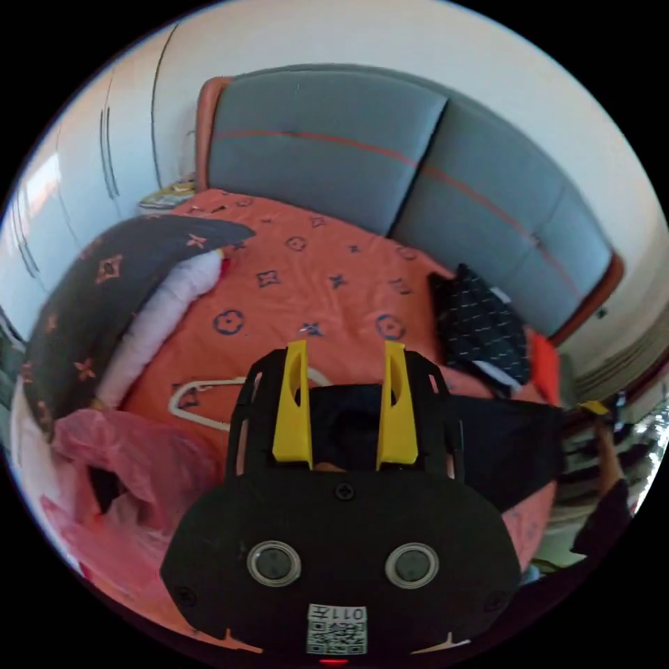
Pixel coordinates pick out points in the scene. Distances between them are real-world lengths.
distance from the spot at pixel <355, 226> to the spot at pixel <196, 419>	677 millimetres
the spot at pixel <355, 226> distance to camera	599 millimetres
farther from lens, the spot at pixel <196, 419> or the spot at pixel <331, 281>	The spot at pixel <331, 281>
